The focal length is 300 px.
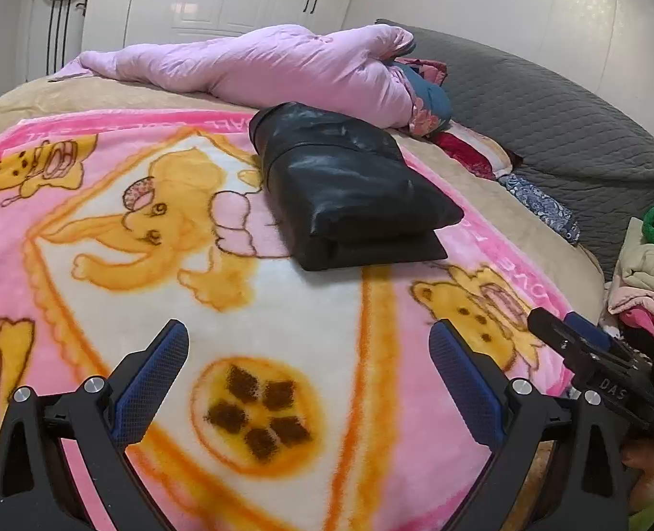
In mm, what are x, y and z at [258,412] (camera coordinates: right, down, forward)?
(-45, 101, 180)

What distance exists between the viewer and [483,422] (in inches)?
2.77

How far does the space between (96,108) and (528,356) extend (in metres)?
1.037

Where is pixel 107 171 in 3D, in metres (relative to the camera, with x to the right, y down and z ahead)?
(-0.326, -0.135, 0.335)

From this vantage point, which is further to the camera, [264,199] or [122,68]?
[122,68]

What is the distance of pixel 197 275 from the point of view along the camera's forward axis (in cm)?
26.0

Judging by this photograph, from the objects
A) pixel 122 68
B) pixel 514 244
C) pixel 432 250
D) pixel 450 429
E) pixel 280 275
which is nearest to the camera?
pixel 450 429

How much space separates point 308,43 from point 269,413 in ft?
2.972

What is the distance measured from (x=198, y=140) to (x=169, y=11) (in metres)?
2.270

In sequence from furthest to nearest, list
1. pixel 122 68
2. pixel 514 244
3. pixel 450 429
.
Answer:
pixel 122 68, pixel 514 244, pixel 450 429

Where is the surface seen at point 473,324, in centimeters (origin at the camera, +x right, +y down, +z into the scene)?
(16.8, 6.9, 30.5)

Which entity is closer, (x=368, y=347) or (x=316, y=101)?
(x=368, y=347)

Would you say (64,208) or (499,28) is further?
(499,28)

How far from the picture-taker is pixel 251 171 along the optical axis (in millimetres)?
447

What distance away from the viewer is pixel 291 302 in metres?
0.268

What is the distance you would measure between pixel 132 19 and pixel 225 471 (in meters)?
2.786

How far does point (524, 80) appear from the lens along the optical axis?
0.961m

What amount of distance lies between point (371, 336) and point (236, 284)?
13.3 cm

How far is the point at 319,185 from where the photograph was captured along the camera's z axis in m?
0.300

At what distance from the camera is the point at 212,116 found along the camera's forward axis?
1.829 ft

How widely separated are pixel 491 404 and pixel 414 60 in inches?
68.37

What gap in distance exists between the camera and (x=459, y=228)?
1.592 feet

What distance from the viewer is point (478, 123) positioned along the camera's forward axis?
1.202 m
